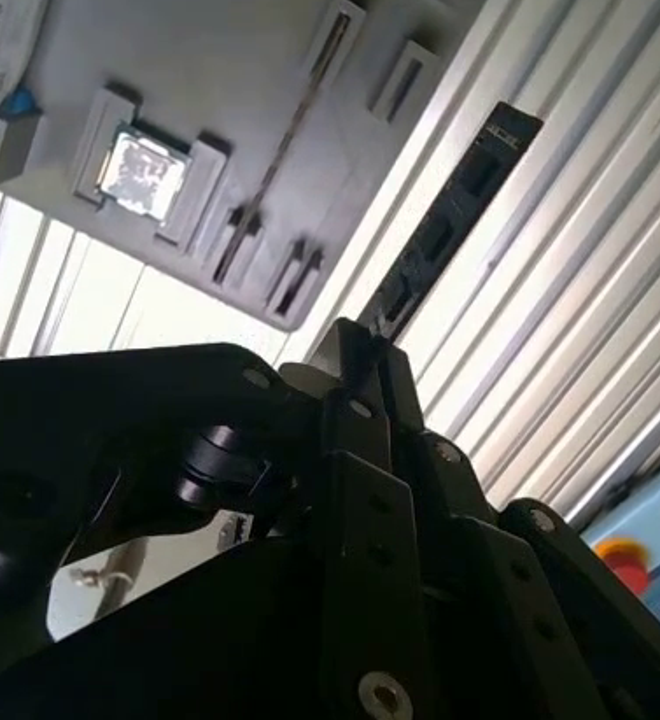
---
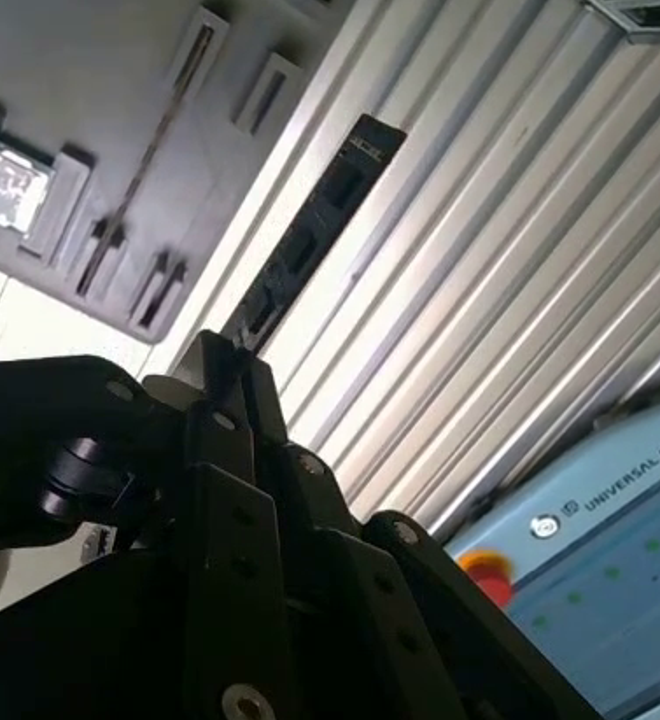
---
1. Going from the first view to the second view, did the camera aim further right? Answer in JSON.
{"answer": "yes"}
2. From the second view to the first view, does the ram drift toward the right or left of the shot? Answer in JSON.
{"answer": "right"}
